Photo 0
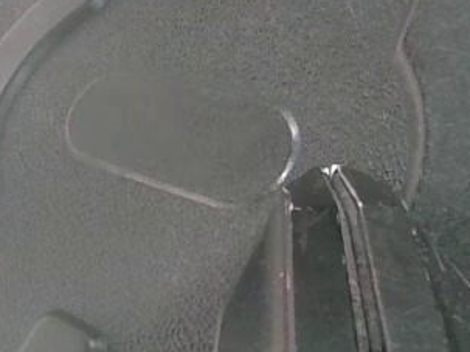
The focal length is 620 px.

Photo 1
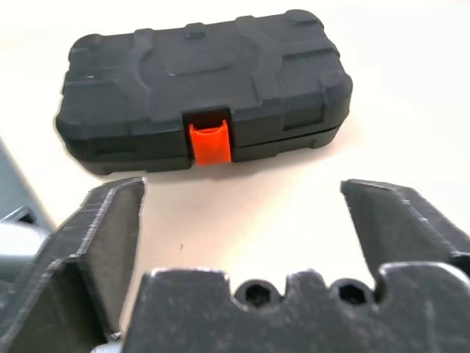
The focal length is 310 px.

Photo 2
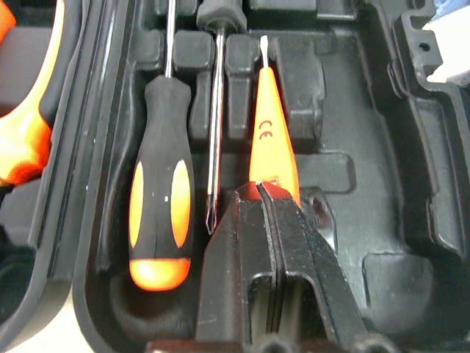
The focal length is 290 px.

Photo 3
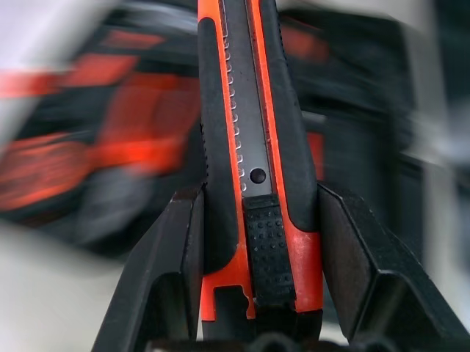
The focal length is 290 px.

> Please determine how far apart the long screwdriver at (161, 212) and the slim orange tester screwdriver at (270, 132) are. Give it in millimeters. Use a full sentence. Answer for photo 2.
Going straight from the long screwdriver at (161, 212) to the slim orange tester screwdriver at (270, 132) covers 49 mm.
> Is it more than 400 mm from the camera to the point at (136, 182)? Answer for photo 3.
no
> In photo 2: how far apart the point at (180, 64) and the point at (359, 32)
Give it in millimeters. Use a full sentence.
From the point at (180, 64) to the point at (359, 32) it is 94 mm.
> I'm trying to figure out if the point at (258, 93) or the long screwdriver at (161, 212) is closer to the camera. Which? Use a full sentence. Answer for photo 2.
Between the point at (258, 93) and the long screwdriver at (161, 212), the one that comes first in depth is the long screwdriver at (161, 212).
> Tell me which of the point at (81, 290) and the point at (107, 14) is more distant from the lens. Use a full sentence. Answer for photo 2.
For the point at (81, 290) versus the point at (107, 14), the deeper object is the point at (107, 14).
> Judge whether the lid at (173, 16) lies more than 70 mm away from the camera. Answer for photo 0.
yes
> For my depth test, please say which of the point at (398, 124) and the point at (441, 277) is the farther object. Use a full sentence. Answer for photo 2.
Comparing how far the point at (398, 124) and the point at (441, 277) are from the camera, the farther is the point at (398, 124).
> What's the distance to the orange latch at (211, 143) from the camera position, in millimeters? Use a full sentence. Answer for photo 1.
The distance from the camera to the orange latch at (211, 143) is 217 mm.
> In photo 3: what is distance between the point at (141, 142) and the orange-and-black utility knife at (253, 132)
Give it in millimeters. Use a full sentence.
The point at (141, 142) and the orange-and-black utility knife at (253, 132) sit about 116 mm from each other.
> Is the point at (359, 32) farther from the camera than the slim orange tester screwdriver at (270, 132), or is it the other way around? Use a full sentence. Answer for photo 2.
Of the point at (359, 32) and the slim orange tester screwdriver at (270, 132), the one with the larger depth is the point at (359, 32).
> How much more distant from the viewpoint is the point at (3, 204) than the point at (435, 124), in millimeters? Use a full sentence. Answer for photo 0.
Taking the point at (435, 124) as the reference, the point at (3, 204) is farther away by 49 mm.
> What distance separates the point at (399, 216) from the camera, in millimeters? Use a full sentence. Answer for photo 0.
The estimated depth of the point at (399, 216) from the camera is 81 mm.
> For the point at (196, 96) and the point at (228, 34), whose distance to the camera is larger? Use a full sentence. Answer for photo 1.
Looking at the point at (196, 96) and the point at (228, 34), the one further back is the point at (228, 34).
